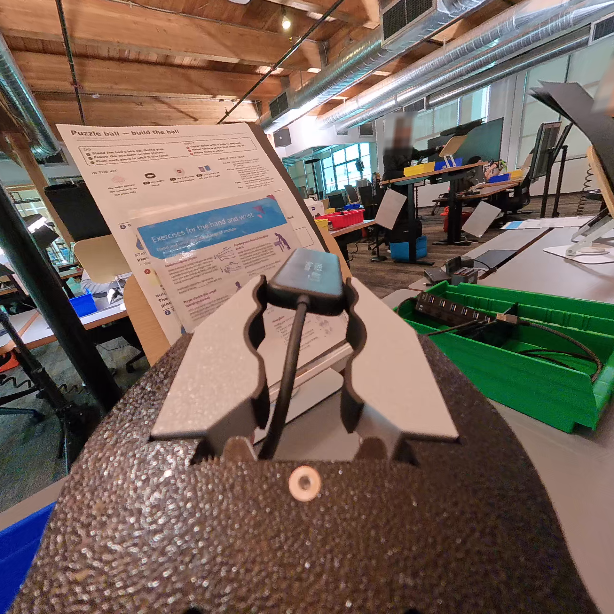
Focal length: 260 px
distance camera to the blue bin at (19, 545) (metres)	0.249
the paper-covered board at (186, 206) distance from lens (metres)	0.374
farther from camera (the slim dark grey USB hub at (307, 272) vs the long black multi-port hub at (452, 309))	long black multi-port hub
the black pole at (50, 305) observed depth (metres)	0.523
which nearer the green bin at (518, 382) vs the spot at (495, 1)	green bin at (518, 382)
